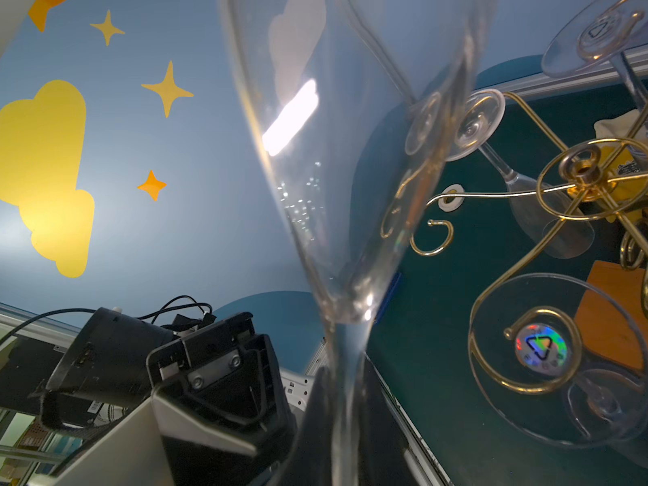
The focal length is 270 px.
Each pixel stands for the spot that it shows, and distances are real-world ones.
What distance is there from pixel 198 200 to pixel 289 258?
28.1cm

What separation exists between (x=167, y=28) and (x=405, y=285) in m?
0.785

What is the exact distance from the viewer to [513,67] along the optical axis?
1.897ft

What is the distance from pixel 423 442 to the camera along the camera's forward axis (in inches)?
19.98

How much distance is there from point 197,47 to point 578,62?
0.705 m

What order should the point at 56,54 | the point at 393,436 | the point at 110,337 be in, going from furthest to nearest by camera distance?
the point at 56,54
the point at 110,337
the point at 393,436

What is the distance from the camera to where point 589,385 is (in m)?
0.113

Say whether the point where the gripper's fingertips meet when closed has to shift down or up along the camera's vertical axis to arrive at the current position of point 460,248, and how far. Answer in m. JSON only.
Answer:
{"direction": "up", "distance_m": 0.033}

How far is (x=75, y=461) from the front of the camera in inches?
5.17

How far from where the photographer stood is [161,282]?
28.49 inches

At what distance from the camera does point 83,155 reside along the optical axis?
1.987ft

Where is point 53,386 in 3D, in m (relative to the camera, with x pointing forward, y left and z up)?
(0.193, 0.174, -0.086)

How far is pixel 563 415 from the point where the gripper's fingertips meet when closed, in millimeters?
103

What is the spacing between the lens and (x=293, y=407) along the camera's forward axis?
1.955 ft

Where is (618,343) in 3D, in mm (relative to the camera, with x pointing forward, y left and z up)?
(109, -121, -39)

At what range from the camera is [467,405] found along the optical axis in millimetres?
467

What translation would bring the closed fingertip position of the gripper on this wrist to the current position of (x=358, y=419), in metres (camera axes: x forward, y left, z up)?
(-0.020, -0.006, -0.002)

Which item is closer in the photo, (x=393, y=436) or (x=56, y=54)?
(x=393, y=436)

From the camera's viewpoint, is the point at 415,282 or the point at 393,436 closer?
the point at 393,436

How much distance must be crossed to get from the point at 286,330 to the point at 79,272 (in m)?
0.528

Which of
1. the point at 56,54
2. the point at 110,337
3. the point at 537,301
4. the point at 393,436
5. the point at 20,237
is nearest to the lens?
the point at 393,436

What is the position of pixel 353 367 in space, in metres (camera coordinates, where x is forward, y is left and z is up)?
(0.085, -0.009, -0.035)

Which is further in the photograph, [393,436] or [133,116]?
[133,116]

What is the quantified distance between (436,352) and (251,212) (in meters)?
0.542

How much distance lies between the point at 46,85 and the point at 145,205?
10.78 inches

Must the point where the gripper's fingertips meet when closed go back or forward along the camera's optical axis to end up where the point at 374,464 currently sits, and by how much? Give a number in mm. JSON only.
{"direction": "back", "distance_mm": 38}

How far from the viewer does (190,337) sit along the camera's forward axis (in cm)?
17.3
